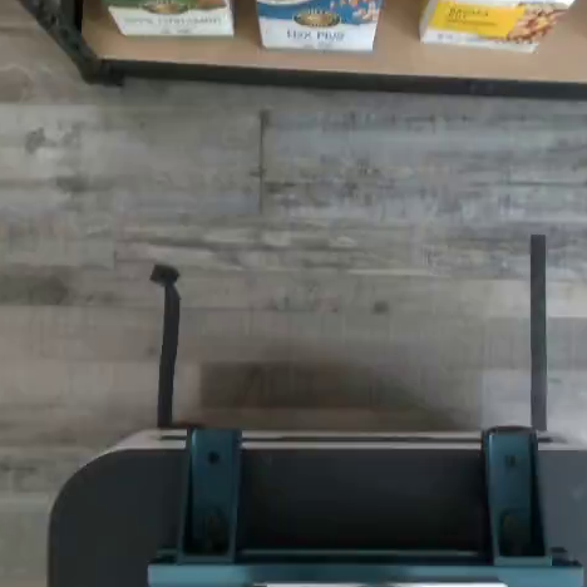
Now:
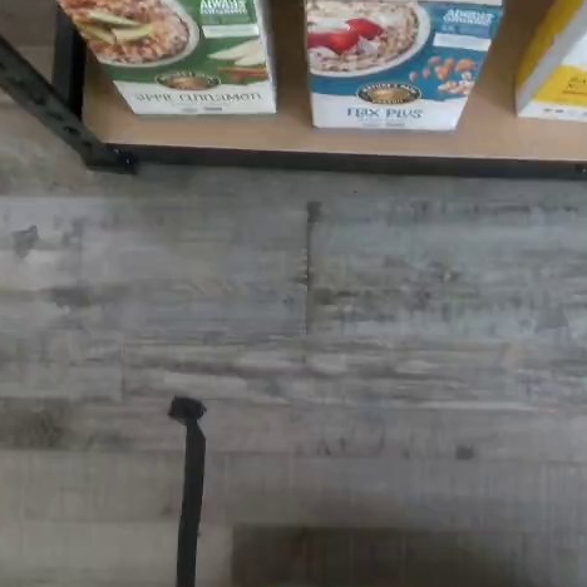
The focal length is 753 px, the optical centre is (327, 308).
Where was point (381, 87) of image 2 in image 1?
[311, 13]
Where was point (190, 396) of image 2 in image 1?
[167, 265]
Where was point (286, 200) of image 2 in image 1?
[243, 109]
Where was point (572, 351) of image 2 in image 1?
[464, 230]
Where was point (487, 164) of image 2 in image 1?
[398, 80]
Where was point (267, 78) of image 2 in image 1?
[225, 4]
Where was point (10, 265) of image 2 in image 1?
[23, 159]
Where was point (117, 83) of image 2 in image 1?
[110, 8]
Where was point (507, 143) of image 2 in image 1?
[411, 63]
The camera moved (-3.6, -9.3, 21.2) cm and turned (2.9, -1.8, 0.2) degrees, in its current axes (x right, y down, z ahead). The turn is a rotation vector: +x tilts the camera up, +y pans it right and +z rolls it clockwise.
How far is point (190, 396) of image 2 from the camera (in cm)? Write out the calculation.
Match in image 1: (167, 265)
Lens distortion: small
Without the rotation = (167, 265) rotated by (-2.9, 1.8, -0.2) degrees = (192, 304)
Disparity in y = 304 - 396 = -92 px
Pixels from centre = 304 - 308 = -4 px
Depth = (focal length * move down - pixels from centre * move ahead) / disparity = (753 * (-9.3) - (-4) * 21.2) / (-92) = (-7002.9 - (-84.8)) / (-92) = -6918.1 / (-92) = 75.2 cm
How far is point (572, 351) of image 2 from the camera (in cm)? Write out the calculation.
Match in image 1: (464, 230)
Lens distortion: small
Without the rotation = (464, 230) rotated by (-2.9, 1.8, -0.2) degrees = (488, 267)
Disparity in x = 488 - 572 = -84 px
Pixels from centre = 488 - 327 = 161 px
Depth = (focal length * move right - pixels from centre * move ahead) / disparity = (753 * (-3.6) - 161 * 21.2) / (-84) = (-2710.8 - 3413.2) / (-84) = -6124 / (-84) = 72.9 cm
